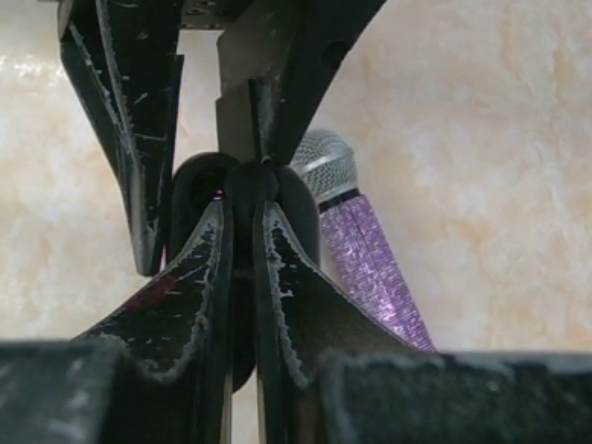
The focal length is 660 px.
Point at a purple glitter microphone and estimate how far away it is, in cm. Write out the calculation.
Location: (370, 275)
Edge pixels: (332, 257), (384, 235)
Span in the image = sqrt((384 - 332)^2 + (257 - 235)^2) = 56 px
Actual span ≈ 3.9 cm
Depth = focal length * actual span / span in the image = 660 * 3.9 / 56 = 46.0 cm
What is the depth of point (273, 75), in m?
0.177
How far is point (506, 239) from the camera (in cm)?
51.4
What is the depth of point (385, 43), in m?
0.550
